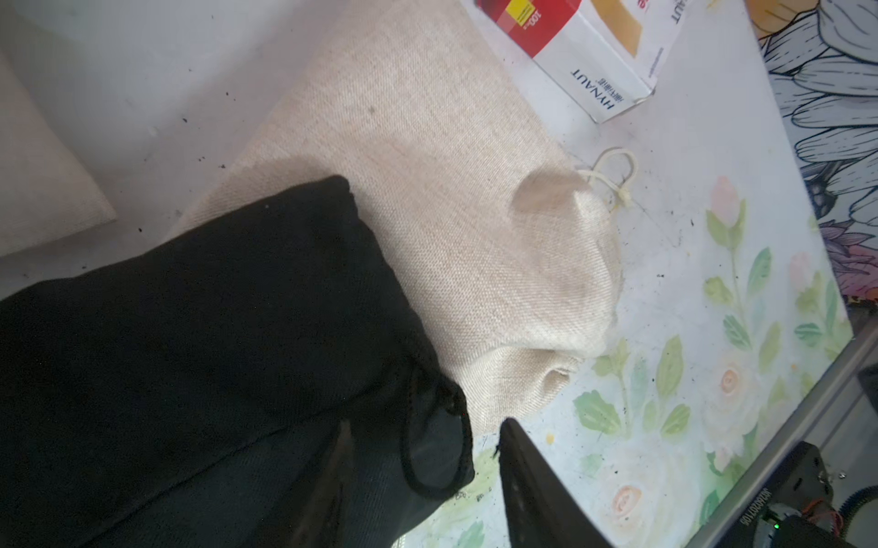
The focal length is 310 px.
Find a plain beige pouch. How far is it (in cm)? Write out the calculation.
Position in the image: (407, 113)
Edges: (285, 95), (604, 346)
Span in pixels = sqrt((604 - 285)**2 + (346 - 95)**2) = 406 px
Actual span ~ 17.2 cm
Distance = focal length * actual span / span in pixels = 310 * 17.2 / 406 = 13.1 cm
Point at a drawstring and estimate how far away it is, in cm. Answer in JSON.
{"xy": [608, 153], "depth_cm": 25.7}
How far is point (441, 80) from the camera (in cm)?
14.5
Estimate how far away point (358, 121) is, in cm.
12.4
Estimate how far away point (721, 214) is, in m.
0.298
